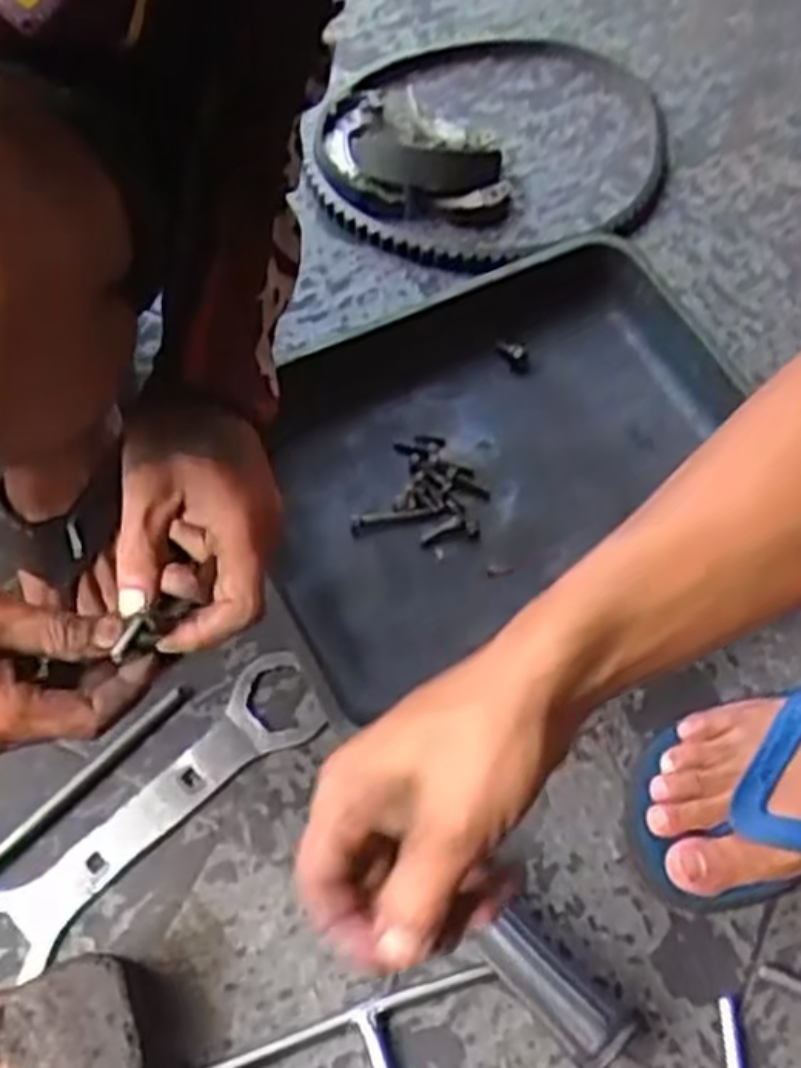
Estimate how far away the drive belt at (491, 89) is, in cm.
87.4
